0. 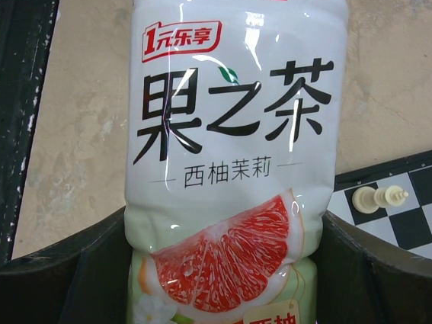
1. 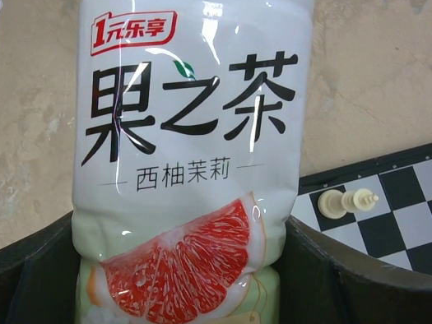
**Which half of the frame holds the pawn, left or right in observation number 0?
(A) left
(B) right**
B

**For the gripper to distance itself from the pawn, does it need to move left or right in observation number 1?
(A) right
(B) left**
B

